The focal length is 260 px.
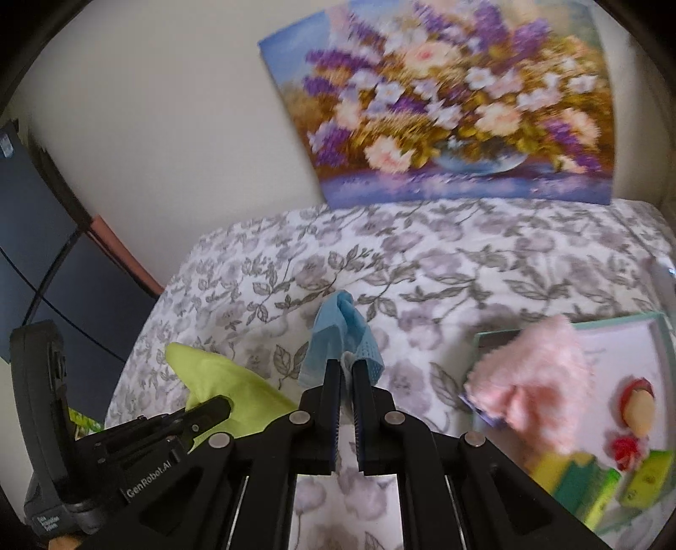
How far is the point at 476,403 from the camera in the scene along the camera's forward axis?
7.07 inches

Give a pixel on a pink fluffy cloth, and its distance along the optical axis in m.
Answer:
(537, 377), 0.144 m

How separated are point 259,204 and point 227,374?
56.8 cm

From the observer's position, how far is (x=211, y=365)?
0.544ft

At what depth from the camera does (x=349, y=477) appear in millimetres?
223

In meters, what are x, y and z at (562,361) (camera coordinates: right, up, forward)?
(0.166, -0.048, 0.140)

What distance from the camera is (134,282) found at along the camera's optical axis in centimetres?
115.4

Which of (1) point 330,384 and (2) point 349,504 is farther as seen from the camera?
(2) point 349,504

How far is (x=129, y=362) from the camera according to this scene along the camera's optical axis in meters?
0.509

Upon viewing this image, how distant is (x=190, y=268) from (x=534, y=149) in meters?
0.835

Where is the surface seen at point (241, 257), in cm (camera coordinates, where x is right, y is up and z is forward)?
(-22.8, 9.1, 54.9)

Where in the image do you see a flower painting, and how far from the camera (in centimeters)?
(456,110), 29.4 centimeters

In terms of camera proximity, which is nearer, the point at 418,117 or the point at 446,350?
the point at 446,350

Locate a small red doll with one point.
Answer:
(634,411)

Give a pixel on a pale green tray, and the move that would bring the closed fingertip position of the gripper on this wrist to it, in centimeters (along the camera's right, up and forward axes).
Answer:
[499,336], offset (15.5, -0.2, 9.3)

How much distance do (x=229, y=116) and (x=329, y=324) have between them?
575 millimetres

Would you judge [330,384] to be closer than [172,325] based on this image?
Yes

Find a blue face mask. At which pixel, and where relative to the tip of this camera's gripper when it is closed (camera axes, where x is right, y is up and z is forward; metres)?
(342, 334), offset (-0.001, 0.018, -0.002)

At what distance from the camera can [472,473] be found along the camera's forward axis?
5.4 cm

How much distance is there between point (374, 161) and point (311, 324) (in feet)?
0.989

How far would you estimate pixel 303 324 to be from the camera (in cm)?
36.5

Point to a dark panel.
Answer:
[38, 262]

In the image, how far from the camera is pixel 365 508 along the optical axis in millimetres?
197
